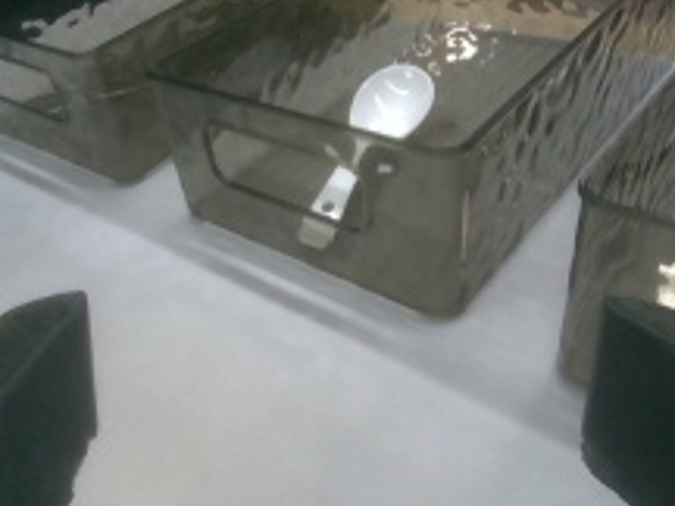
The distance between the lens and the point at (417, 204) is 23.5 cm.
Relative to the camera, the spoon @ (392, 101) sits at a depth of 36.3 cm.
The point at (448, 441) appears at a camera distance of 22.4 cm.
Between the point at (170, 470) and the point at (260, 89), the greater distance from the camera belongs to the point at (260, 89).
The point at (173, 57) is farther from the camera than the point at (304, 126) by 5.7 cm.
